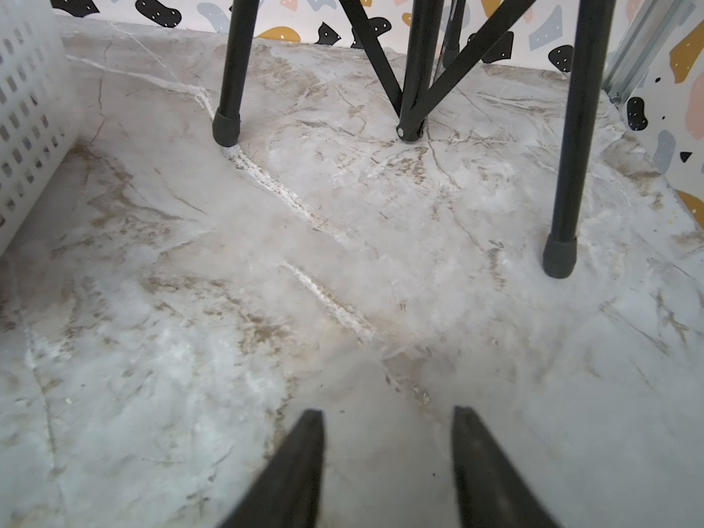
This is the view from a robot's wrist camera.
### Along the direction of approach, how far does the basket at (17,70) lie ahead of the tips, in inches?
~4.7 inches

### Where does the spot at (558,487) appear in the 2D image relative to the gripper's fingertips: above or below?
below

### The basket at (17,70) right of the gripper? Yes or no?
no

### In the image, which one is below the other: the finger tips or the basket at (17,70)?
the finger tips

